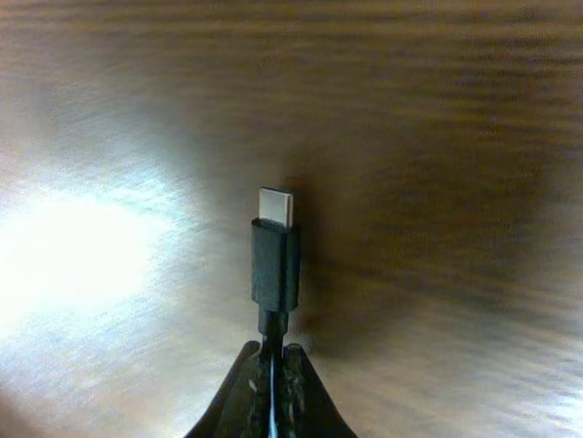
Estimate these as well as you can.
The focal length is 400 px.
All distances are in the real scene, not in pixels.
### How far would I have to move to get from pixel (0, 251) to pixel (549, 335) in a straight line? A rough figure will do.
0.20 metres

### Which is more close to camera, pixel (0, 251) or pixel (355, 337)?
pixel (355, 337)

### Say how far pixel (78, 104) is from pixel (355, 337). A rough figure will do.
0.10 metres

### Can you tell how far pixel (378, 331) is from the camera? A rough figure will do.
0.09 metres

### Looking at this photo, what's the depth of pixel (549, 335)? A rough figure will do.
0.07 metres

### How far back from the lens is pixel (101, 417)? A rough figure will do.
0.19 metres

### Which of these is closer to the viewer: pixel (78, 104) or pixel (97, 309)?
pixel (78, 104)

